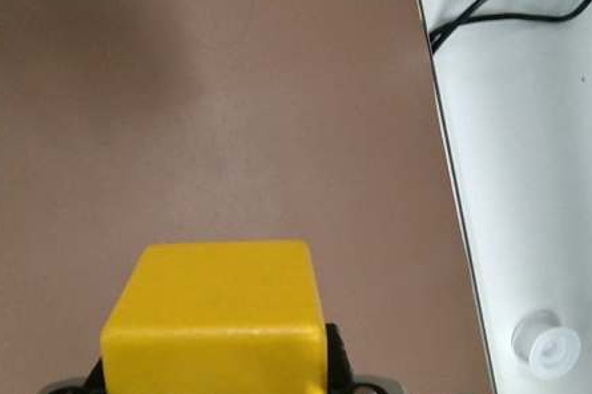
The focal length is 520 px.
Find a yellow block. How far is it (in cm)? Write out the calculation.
Pixel: (213, 341)
Edges: (104, 365), (325, 358)
Size in pixels = √((325 - 104)² + (365 - 358)²) = 221 px
True size ≈ 5.1 cm
Depth = focal length · true size / size in pixels = 520 · 5.1 / 221 = 12.0 cm
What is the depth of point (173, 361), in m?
0.115
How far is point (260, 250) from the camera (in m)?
0.155
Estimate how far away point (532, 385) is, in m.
0.539
